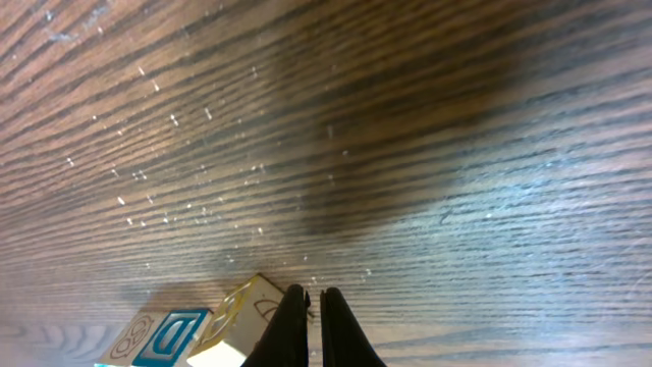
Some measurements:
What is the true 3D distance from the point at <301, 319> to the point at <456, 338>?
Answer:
The distance is about 3in.
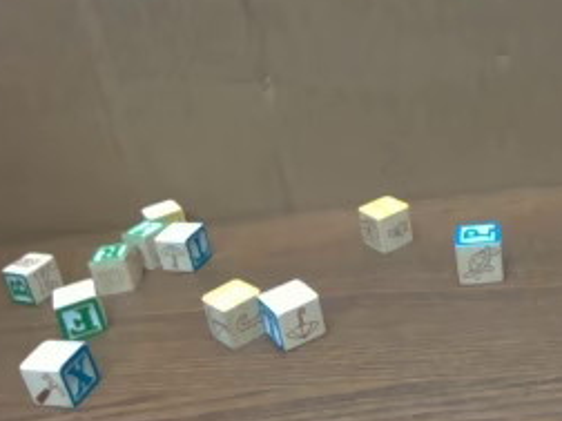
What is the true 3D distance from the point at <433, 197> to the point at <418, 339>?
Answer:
The distance is about 9in.
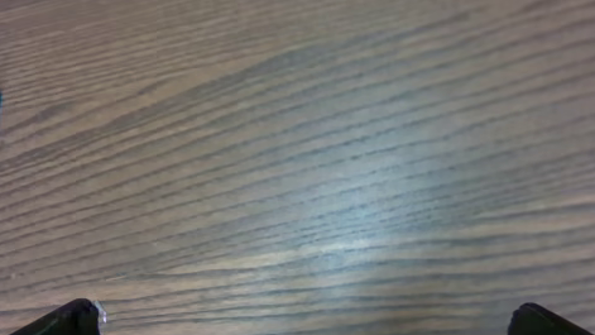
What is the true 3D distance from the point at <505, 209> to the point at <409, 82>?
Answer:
The distance is about 3in.
